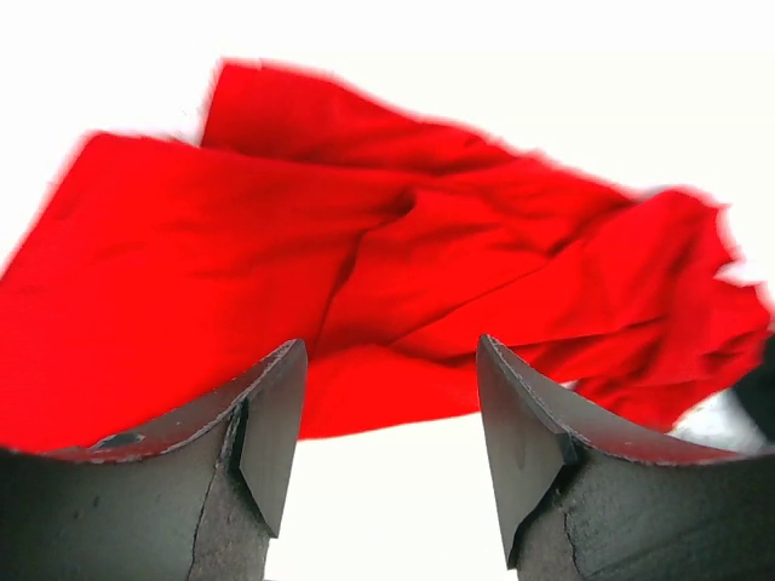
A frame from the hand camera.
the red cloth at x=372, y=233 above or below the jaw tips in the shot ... above
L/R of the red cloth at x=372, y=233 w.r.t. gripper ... left
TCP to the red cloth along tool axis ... 5.2 in
